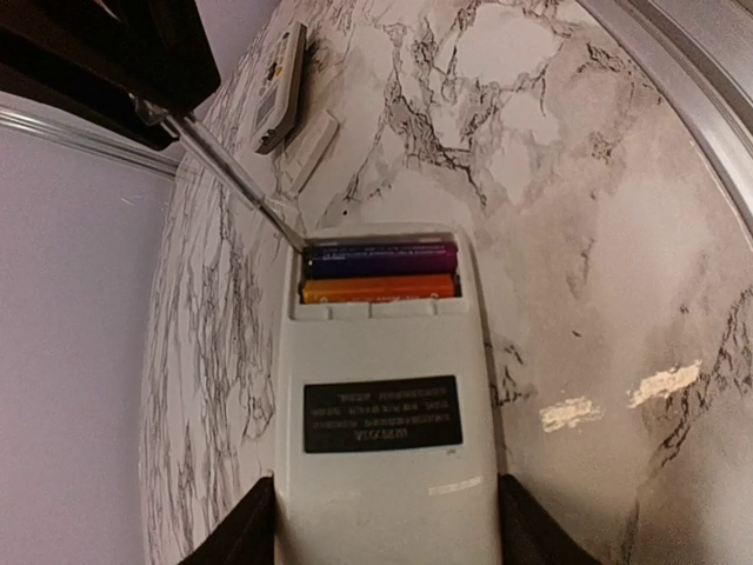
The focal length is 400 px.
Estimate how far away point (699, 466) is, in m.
0.061
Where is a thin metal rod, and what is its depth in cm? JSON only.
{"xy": [197, 140], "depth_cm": 8.8}
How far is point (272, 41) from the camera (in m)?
0.411
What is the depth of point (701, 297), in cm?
6.9
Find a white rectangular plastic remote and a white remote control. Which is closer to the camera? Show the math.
White rectangular plastic remote: at (385, 459), depth ≈ 8.4 cm
White remote control: at (275, 111), depth ≈ 23.9 cm
Depths: 8.4 < 23.9
Closer to the camera: white rectangular plastic remote
